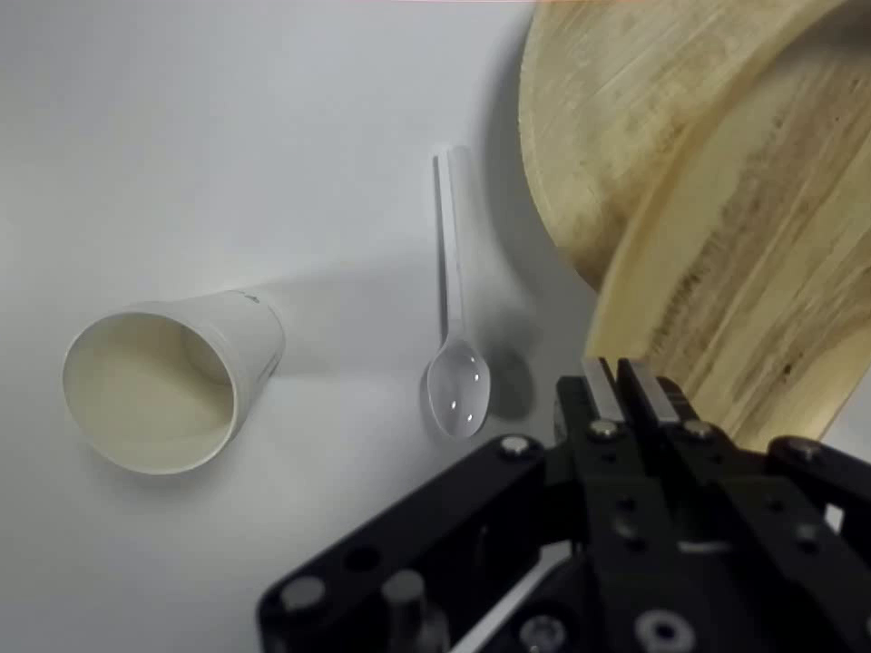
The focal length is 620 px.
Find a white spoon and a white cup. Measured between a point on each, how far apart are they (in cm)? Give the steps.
White spoon: pixel (457, 373), depth ≈ 36.7 cm
White cup: pixel (171, 361), depth ≈ 33.5 cm
Difference across the image ≈ 15.3 cm
Depth difference = 36.7 - 33.5 = 3.2 cm
Total distance = √(difference across the image² + depth difference²) = √(15.3² + 3.2²) = 15.6 cm
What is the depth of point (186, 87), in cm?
33.7
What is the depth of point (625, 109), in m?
0.305
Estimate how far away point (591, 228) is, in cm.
31.0
